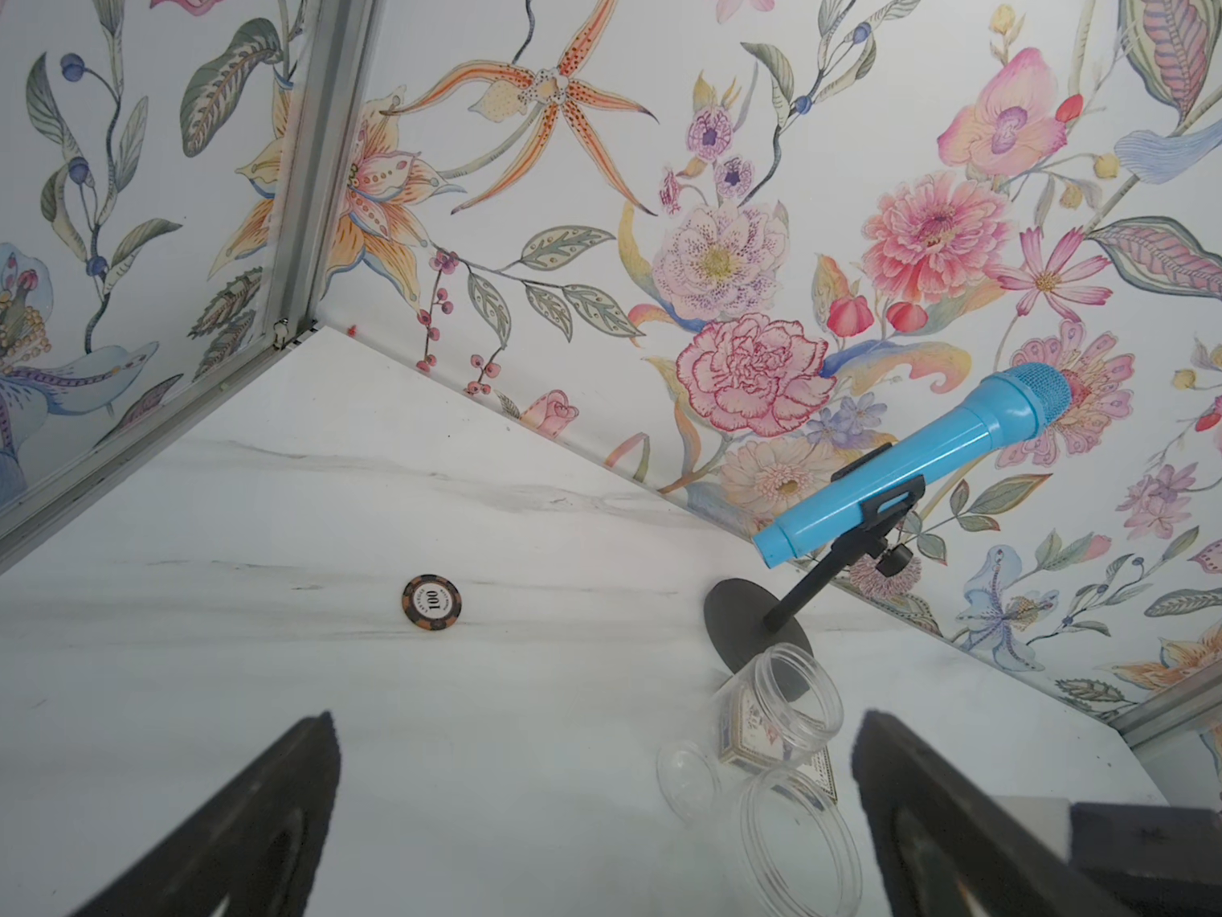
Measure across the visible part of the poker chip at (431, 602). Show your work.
Actual span ≈ 3.8 cm
Endpoints: (402, 602), (460, 602)
Apparent span = 460 − 402 = 58 px
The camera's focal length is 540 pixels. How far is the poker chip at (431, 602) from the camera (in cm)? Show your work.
Distance from the camera = focal length × actual span ÷ apparent span = 540 × 3.8 ÷ 58 = 35.4 cm
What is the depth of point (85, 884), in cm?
20.9
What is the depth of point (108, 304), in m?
0.357
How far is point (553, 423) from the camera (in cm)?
60.8
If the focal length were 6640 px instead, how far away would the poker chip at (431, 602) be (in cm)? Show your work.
Distance from the camera = focal length × actual span ÷ apparent span = 6640 × 3.8 ÷ 58 = 435.0 cm
